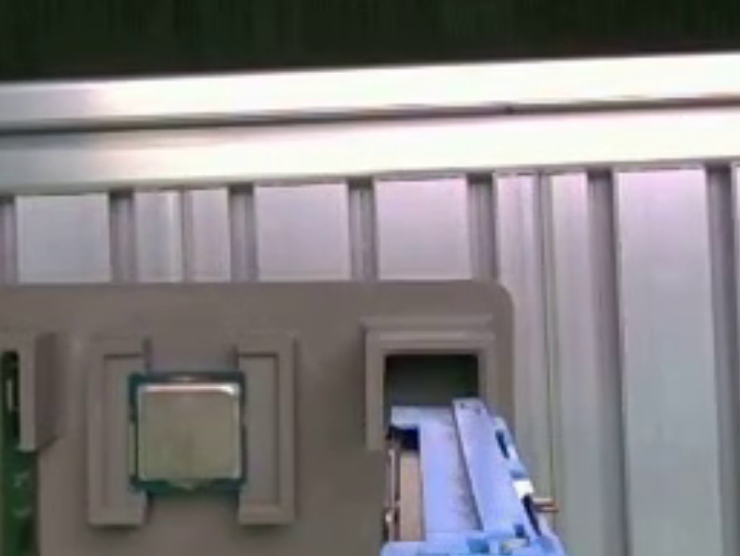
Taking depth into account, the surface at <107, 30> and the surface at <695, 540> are 955 millimetres apart.
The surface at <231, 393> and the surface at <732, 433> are 165 millimetres apart.
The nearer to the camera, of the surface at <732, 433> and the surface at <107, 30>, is the surface at <732, 433>.
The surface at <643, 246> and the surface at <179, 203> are 154 millimetres apart.
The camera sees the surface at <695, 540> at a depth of 381 millimetres.
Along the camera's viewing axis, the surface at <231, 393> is 361 millimetres out.
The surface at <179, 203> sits 377 millimetres from the camera.
